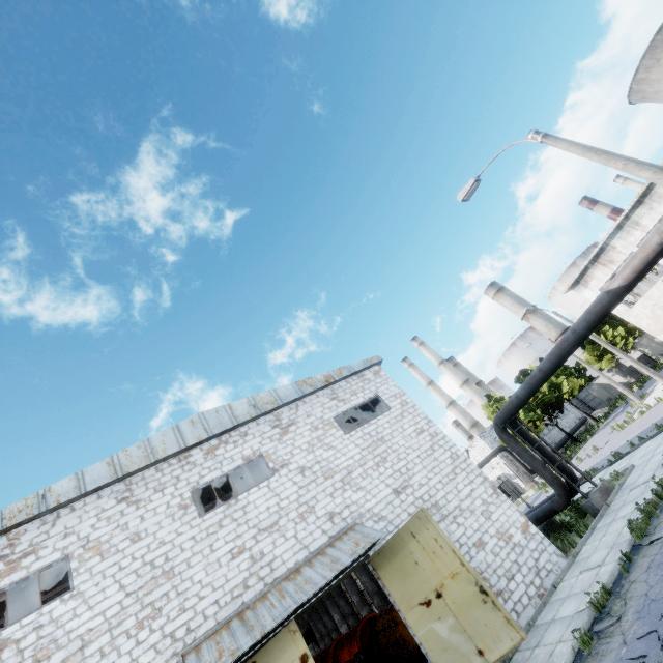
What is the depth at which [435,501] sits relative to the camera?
43.3ft

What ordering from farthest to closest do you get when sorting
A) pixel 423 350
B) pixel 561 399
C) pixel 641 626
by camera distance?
1. pixel 423 350
2. pixel 561 399
3. pixel 641 626

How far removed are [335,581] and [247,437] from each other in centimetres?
603

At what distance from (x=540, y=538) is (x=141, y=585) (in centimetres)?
1406

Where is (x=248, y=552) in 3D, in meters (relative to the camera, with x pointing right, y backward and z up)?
(-2.73, -10.85, -7.24)

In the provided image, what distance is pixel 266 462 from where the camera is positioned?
43.4ft

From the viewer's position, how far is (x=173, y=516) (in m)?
11.2

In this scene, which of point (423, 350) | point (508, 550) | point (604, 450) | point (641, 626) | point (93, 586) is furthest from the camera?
point (423, 350)

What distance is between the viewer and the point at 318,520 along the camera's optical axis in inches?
470

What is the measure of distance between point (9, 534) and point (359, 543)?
1076 centimetres

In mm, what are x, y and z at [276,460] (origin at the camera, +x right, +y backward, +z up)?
(-2227, -13320, -5182)

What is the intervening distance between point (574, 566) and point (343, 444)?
9069 millimetres

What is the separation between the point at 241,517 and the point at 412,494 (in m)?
6.60

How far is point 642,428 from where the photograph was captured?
20.8m

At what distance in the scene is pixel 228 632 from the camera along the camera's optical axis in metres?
8.95

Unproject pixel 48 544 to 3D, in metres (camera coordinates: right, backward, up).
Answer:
(-8.65, -10.12, -6.50)

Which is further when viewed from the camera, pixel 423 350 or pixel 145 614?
pixel 423 350

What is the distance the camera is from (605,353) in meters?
43.1

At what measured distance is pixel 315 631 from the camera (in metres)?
43.7

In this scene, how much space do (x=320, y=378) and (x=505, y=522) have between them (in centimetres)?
967

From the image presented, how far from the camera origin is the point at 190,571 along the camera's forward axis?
10.2 m

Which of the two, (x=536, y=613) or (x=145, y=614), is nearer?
(x=145, y=614)

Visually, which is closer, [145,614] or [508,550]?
[145,614]
